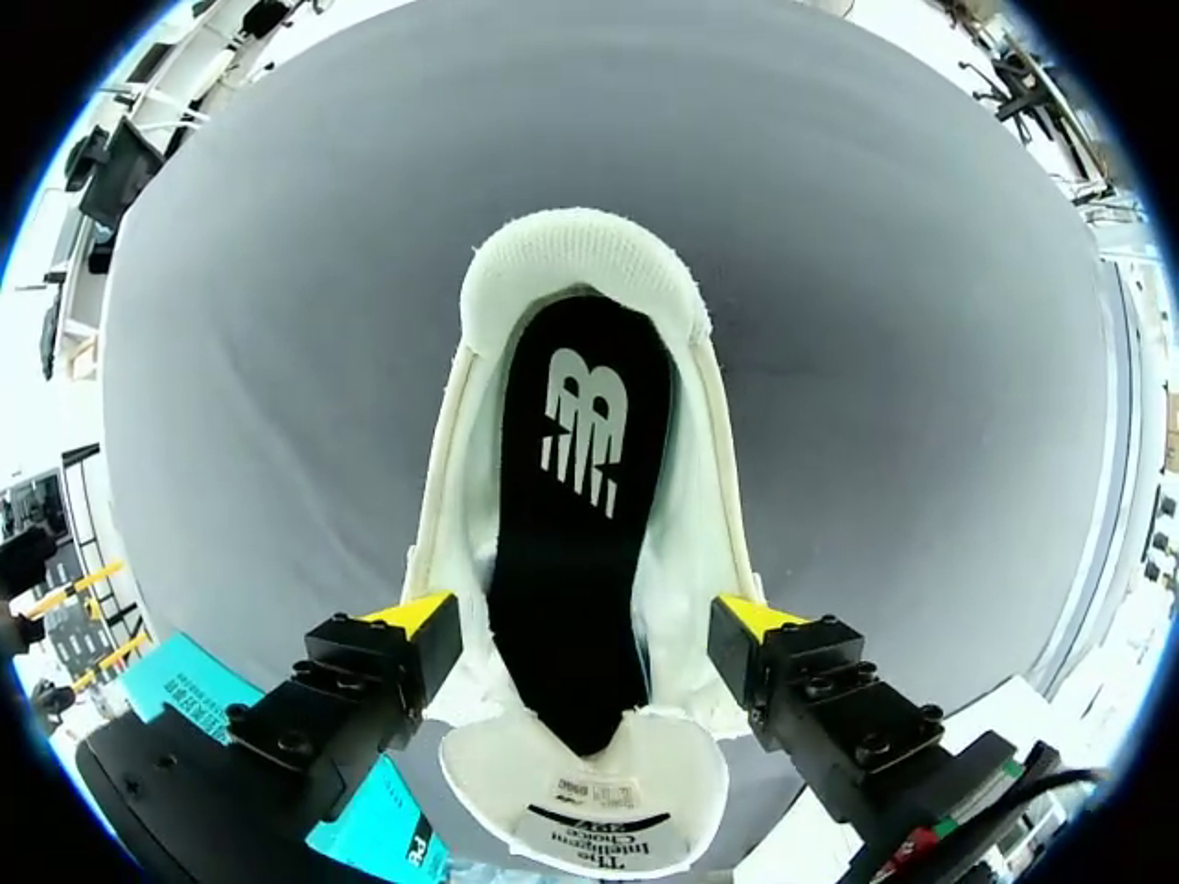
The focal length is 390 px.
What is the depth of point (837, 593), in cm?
18.5
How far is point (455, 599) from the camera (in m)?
0.10
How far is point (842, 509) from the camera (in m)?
0.18
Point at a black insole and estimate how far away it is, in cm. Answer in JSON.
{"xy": [586, 400], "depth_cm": 13.3}
